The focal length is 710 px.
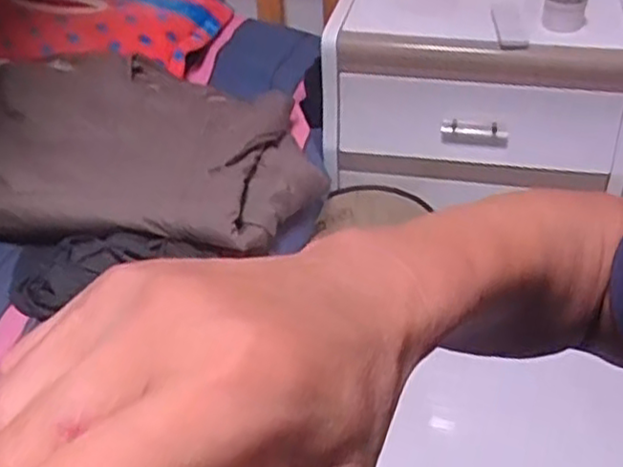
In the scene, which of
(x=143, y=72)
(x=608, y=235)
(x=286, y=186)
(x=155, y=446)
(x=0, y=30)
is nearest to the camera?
(x=155, y=446)

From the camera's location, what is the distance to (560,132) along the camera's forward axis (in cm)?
112.8

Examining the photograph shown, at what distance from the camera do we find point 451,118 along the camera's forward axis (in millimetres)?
1108

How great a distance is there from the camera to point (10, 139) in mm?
1049

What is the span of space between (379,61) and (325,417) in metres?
0.97

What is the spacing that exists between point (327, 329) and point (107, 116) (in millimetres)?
977

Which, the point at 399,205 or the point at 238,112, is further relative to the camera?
the point at 399,205

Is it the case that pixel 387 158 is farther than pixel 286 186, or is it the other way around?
pixel 387 158

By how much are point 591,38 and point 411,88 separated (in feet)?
0.94

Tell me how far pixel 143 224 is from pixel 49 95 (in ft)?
1.04

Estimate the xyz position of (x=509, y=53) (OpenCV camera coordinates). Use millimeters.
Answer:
(300, -274, 1048)

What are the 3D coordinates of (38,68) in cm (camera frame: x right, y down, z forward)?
(-43.5, -26.5, 115.9)

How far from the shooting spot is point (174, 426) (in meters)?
0.15

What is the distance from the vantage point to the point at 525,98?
42.00 inches

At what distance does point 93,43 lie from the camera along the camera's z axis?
124.8cm

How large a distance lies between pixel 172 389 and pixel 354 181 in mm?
1071

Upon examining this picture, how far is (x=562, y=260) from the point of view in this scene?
1.093 ft

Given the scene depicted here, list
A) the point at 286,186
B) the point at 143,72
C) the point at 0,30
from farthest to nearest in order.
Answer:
1. the point at 0,30
2. the point at 143,72
3. the point at 286,186

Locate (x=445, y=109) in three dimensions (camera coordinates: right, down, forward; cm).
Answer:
(21.1, -19.5, 109.6)

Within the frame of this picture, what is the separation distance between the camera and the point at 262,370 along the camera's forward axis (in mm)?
166

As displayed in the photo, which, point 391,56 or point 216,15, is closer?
point 391,56

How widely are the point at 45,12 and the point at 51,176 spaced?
43.7 centimetres

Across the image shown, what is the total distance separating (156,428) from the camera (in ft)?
0.50
